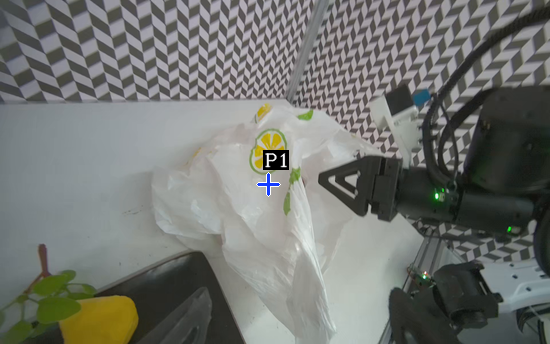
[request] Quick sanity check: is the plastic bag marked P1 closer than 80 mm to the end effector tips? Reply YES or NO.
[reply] NO
